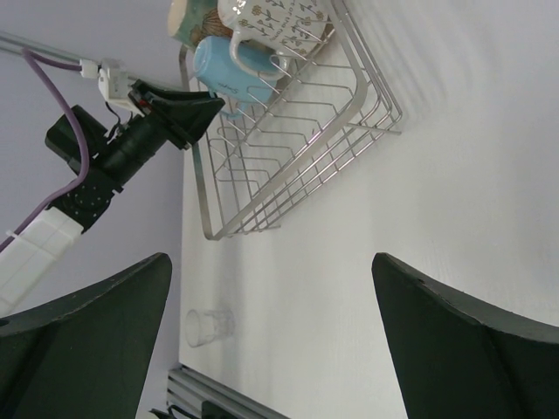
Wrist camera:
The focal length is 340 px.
Q: am I lined up on the mug at x=290, y=26 to within 4.1 cm
True or false?
A: False
Q: Is the rack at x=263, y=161 at a distance of less than 60 cm from the tips of the gripper fingers? True or false?
A: True
Q: Could you estimate how far the light blue cup is from the fingertips of the gripper, in cm?
A: About 41.1 cm
Q: Given the gripper's current pointing direction, how far ahead of the fingertips is the mug at x=290, y=26, in cm?
A: About 37.2 cm
